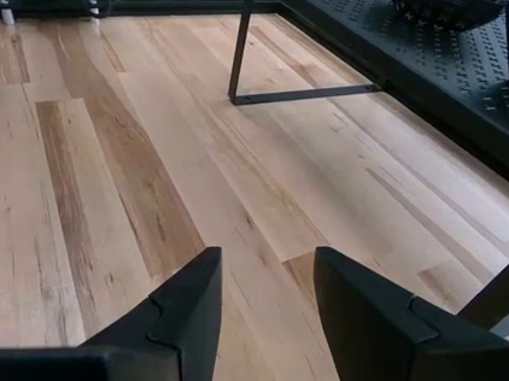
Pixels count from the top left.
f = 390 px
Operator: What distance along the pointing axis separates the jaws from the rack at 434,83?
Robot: roughly 109 millimetres
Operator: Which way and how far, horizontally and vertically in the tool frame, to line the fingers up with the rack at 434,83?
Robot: right: 87 millimetres and up: 41 millimetres
